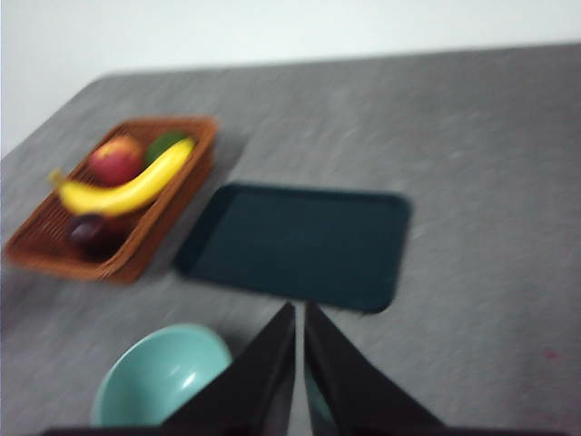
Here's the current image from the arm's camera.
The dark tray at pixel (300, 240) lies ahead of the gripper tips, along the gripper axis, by 33.5 cm.
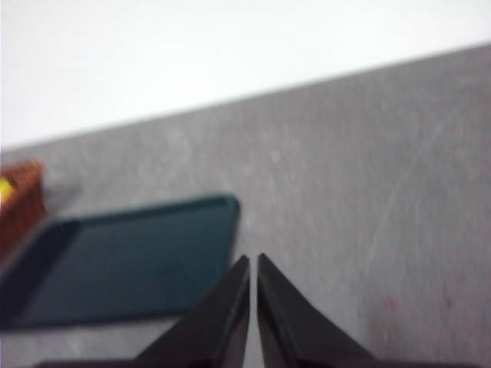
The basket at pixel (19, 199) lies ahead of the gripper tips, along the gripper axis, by 30.6 cm.
